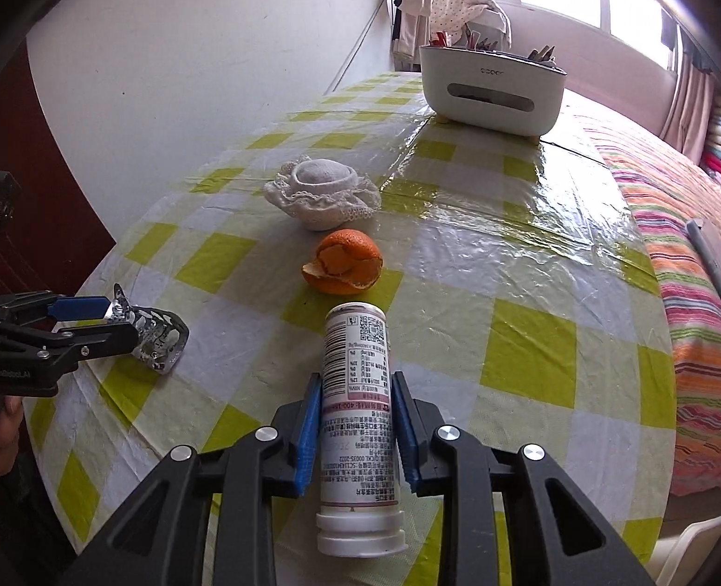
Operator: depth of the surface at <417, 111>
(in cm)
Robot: Around 38.5 centimeters
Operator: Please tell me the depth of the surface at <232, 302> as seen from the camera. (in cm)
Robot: Around 17.0 centimeters
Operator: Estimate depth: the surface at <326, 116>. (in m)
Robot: Around 0.399 meters
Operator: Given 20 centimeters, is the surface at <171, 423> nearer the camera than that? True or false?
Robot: True
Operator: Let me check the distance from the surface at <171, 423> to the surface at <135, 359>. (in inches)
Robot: Around 2.5 inches
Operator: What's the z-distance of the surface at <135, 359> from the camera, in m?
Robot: Around 0.149 meters
